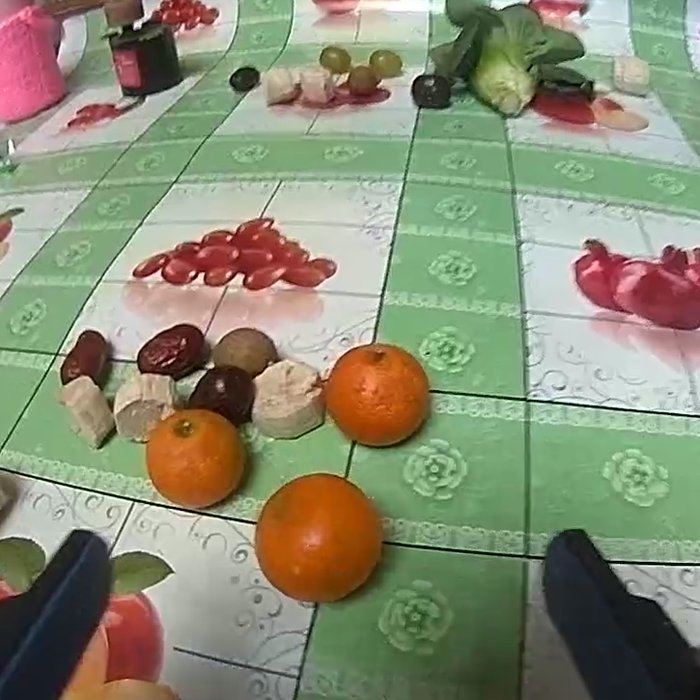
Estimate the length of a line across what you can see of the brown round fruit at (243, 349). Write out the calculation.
True size ~ 2.2 cm
Opposite edges: (218, 341), (276, 361)
Size in the image = sqrt((276 - 218)**2 + (361 - 341)**2) = 61 px
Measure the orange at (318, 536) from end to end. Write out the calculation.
True size ~ 3.2 cm
Opposite edges: (318, 473), (318, 601)
Size in the image = 601 - 473 = 128 px
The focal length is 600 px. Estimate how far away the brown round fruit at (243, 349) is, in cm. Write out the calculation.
Distance from the camera = focal length * true size / size in the image = 600 * 2.2 / 61 = 21.6 cm
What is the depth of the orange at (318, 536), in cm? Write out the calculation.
Distance from the camera = focal length * true size / size in the image = 600 * 3.2 / 128 = 15.0 cm
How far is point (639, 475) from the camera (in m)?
0.174
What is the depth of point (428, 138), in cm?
33.6
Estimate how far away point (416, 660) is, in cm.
14.3
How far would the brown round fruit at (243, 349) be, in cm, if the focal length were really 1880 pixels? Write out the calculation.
Distance from the camera = focal length * true size / size in the image = 1880 * 2.2 / 61 = 67.8 cm
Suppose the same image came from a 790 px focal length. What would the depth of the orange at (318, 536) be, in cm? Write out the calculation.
Distance from the camera = focal length * true size / size in the image = 790 * 3.2 / 128 = 19.8 cm
